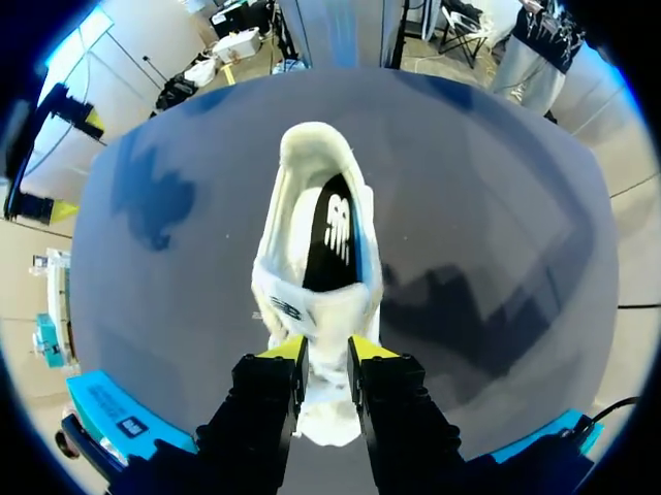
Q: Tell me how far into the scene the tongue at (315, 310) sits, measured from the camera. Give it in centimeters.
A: 11.7 centimetres
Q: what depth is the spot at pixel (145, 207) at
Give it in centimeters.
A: 28.0 centimetres
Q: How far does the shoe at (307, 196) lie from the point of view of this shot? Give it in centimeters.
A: 17.8 centimetres
